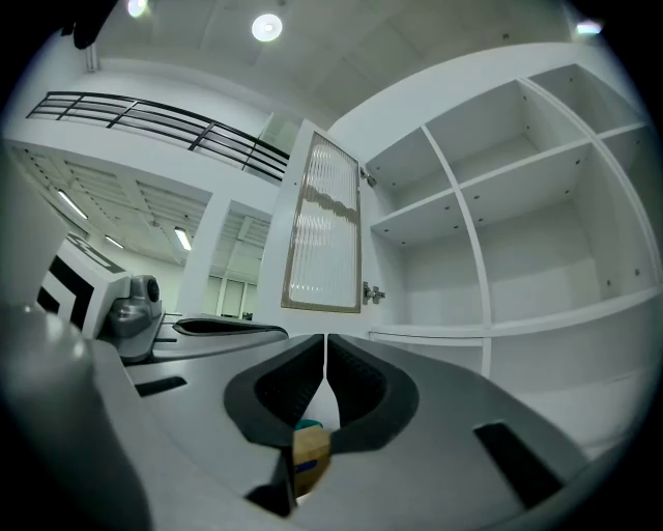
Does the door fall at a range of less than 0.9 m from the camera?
Yes.

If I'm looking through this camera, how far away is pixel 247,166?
The depth is 1.85 m.

